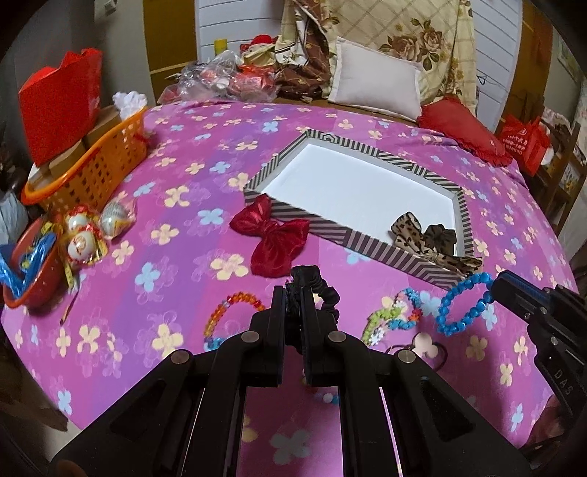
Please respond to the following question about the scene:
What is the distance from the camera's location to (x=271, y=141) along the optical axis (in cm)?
45.8

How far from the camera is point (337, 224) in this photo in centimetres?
25.7

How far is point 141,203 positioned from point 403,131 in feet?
2.20

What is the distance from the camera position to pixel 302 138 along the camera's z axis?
41.1cm

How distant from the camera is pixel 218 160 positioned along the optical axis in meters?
0.41

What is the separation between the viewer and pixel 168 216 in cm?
30.8

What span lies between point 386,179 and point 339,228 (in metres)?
0.20

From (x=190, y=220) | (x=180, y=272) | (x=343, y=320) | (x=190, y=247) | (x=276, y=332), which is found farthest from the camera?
(x=190, y=220)

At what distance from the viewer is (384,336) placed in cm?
20.8

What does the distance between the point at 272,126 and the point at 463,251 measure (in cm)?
47.6

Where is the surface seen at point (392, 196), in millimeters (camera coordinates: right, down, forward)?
(173, -74, 352)

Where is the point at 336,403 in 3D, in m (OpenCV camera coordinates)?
(0.043, 0.153, 0.168)

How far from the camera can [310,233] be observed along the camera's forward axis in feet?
0.97

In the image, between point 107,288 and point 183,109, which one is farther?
point 183,109

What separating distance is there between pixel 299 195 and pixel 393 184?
179 millimetres

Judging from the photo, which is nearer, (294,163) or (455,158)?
(294,163)

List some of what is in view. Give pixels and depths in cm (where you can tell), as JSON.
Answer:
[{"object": "black scrunchie", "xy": [327, 290]}, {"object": "orange bead bracelet", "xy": [235, 306]}, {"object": "red bow", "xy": [273, 240], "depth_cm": 26.3}, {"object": "striped box", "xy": [371, 246], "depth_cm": 25.6}, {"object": "white pillow", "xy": [374, 83], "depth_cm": 71.0}, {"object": "red bowl", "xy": [33, 275]}]

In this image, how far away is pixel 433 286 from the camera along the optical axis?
9.82 inches
